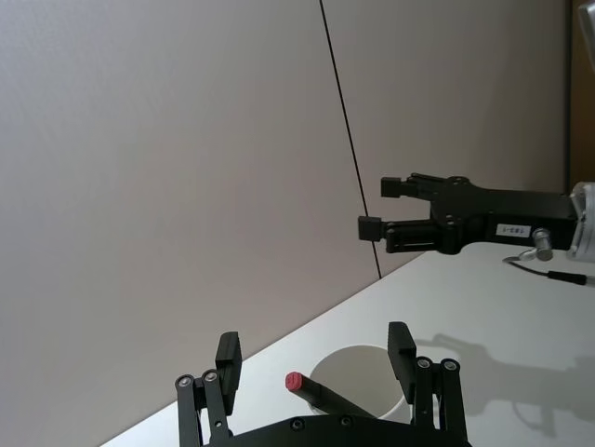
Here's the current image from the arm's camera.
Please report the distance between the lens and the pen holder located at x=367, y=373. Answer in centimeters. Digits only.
33.8
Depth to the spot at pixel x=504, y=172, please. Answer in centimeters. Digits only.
76.4
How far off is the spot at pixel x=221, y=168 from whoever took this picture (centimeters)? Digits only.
47.4
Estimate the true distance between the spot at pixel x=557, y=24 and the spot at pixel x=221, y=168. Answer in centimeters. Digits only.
74.9
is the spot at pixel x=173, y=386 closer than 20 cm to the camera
nope
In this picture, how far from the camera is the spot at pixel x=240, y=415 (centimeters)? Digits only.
44.1
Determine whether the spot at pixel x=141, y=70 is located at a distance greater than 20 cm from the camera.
yep
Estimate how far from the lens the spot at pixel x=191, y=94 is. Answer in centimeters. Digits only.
44.1
